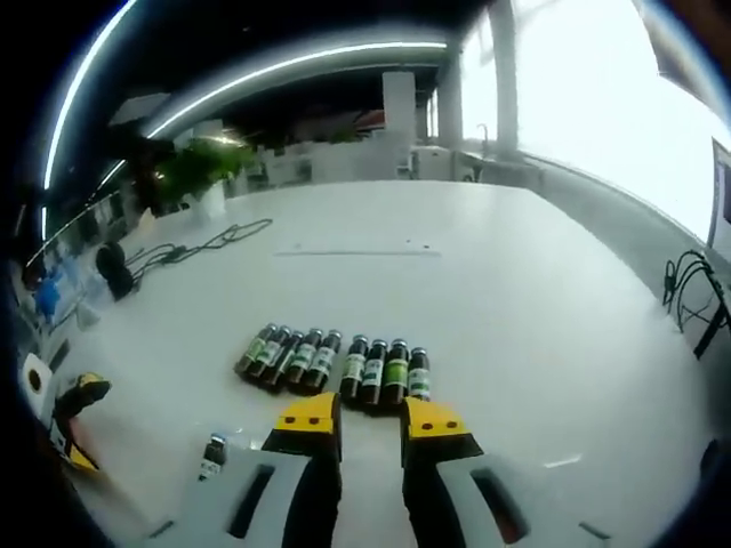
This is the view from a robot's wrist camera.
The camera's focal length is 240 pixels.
(1) How far does the medicine bottles at (323, 361) lie from the point of view of this shot?
Solution: 0.199 m
(2) What's the as-the-crow-flies distance from the medicine bottles at (323, 361) to the table at (548, 308)?
Solution: 0.274 m
(3) Tell me the distance from the viewpoint to the table at (548, 308).
Solution: 0.255 m
